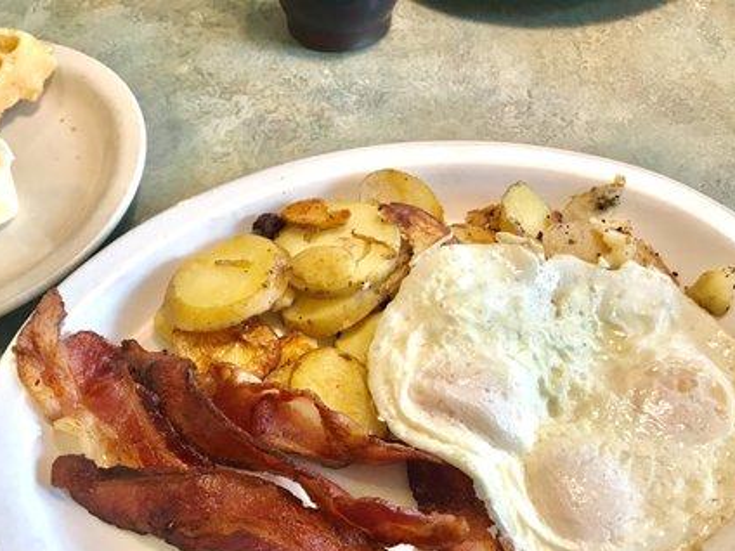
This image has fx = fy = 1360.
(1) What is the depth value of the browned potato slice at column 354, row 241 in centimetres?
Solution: ~49.5 cm
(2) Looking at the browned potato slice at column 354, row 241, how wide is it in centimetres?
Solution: ~4.2 cm
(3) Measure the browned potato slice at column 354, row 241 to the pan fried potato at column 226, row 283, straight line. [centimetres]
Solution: ~4.9 cm
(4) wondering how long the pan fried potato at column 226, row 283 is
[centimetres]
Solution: ~4.8 cm
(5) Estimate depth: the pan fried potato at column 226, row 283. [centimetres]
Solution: ~49.0 cm
